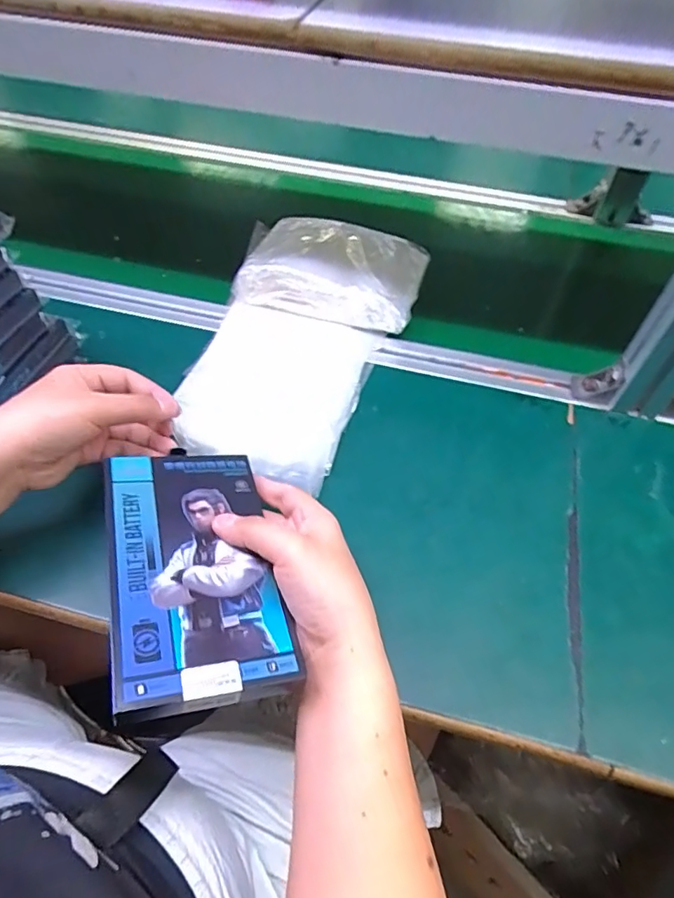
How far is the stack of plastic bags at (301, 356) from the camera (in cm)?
48.8
